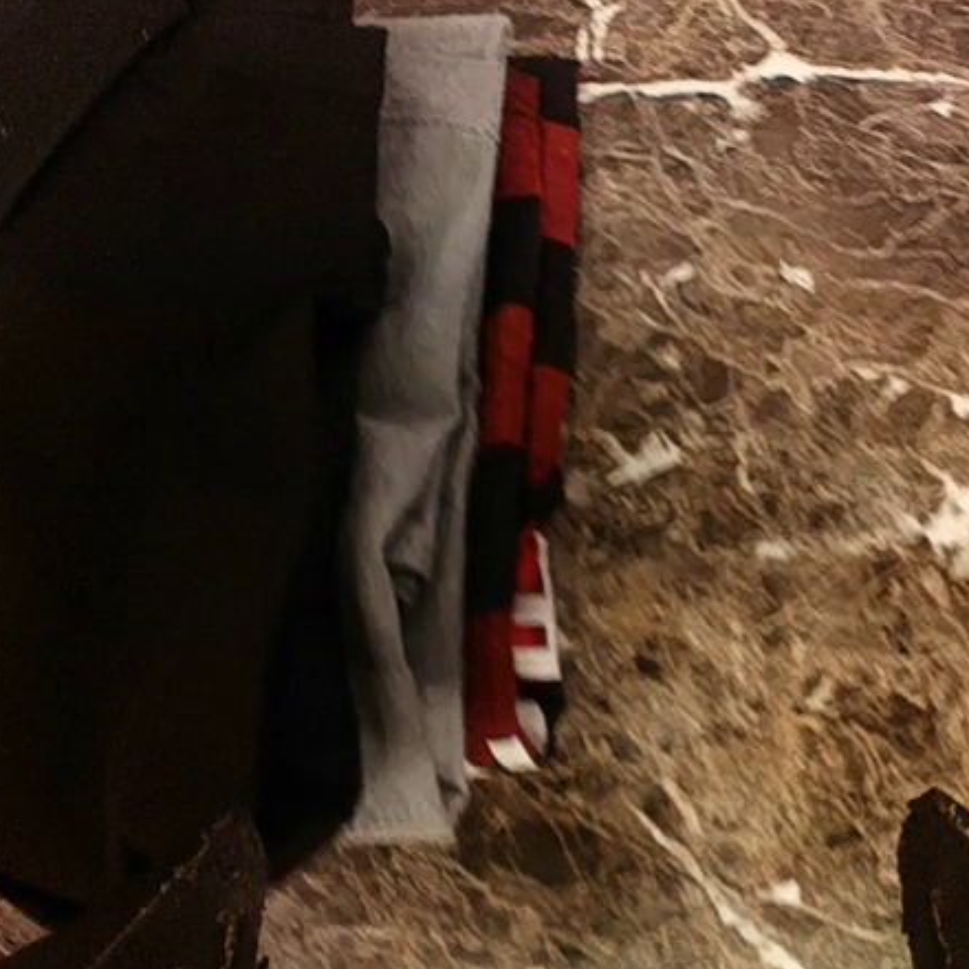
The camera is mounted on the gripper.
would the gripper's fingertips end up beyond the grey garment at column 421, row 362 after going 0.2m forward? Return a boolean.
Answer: true
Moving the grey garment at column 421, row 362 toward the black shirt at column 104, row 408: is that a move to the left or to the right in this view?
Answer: left
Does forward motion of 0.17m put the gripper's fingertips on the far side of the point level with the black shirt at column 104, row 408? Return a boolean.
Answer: true
